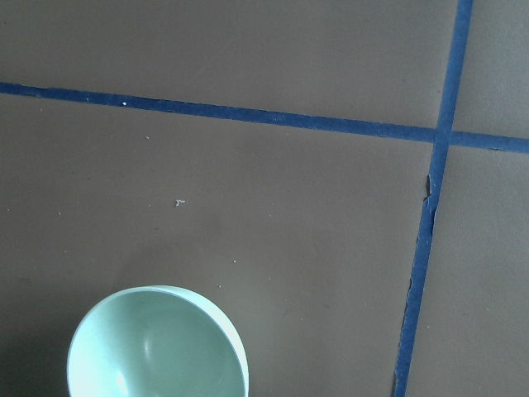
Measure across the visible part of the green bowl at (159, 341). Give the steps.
True size ≈ 12.2 cm
Edge pixels: (72, 341), (240, 341)
Apparent size = 240 - 72 = 168 px
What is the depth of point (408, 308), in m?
0.29
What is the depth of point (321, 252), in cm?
29.8
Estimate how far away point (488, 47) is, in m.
0.27
